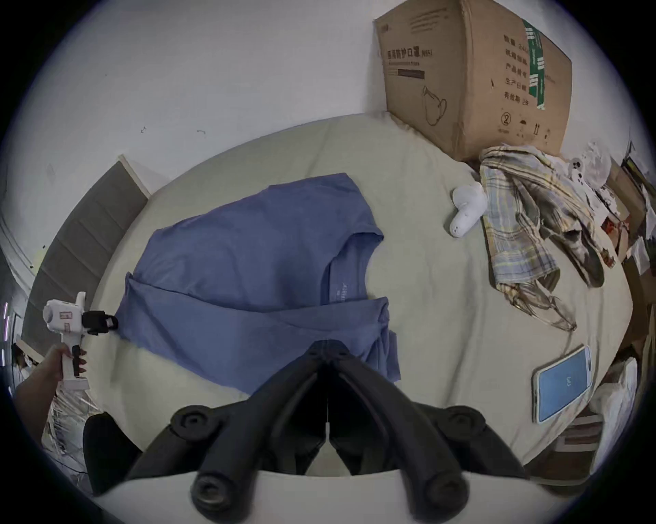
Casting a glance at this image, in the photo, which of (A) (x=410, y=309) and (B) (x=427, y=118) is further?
(B) (x=427, y=118)

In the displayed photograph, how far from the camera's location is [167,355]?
8.04 inches

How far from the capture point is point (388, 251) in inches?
10.18

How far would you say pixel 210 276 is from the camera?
0.291 m

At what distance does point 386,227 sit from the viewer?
286 mm

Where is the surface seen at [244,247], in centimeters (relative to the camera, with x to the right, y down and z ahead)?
(-14.2, -2.6, 31.3)

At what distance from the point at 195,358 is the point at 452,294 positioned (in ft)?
1.113

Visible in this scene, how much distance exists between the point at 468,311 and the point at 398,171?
0.317 m

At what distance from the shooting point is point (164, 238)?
1.372 feet

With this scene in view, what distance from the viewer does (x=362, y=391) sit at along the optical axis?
0.205 feet

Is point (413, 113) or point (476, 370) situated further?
point (413, 113)

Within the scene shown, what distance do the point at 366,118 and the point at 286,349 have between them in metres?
0.857

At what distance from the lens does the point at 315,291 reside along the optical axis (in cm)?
24.0

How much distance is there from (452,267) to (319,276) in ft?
0.588

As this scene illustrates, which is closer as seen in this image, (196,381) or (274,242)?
(196,381)

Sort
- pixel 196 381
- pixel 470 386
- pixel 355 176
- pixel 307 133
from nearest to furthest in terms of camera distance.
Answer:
pixel 470 386, pixel 196 381, pixel 355 176, pixel 307 133

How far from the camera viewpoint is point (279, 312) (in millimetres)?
220

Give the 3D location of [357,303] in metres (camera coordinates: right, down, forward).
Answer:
(0.034, 0.047, 0.218)

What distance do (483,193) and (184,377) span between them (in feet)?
1.831

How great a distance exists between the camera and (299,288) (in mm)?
247

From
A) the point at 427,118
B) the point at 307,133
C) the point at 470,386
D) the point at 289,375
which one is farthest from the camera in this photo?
the point at 307,133

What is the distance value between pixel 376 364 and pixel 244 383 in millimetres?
150

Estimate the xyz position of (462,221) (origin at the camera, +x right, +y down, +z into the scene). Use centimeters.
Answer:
(20.0, -6.0, 23.9)
